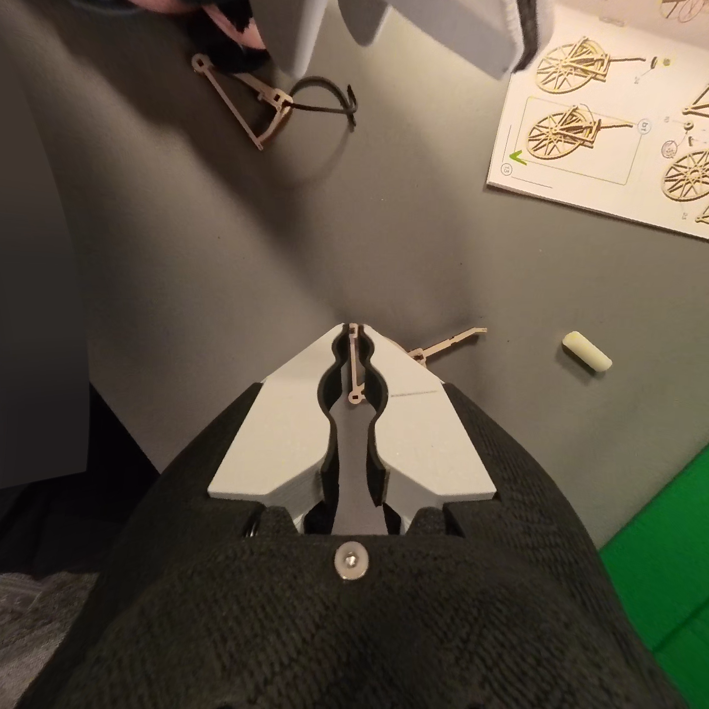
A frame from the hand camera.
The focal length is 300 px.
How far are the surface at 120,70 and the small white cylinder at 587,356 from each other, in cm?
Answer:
The distance is about 27.8 cm.
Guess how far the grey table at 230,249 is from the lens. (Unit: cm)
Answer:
Close to 15.5 cm.
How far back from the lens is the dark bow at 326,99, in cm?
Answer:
Around 14.7 cm.
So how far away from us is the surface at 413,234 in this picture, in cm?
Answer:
Roughly 16.0 cm from the viewpoint.
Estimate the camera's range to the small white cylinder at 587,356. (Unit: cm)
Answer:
Around 16.9 cm.
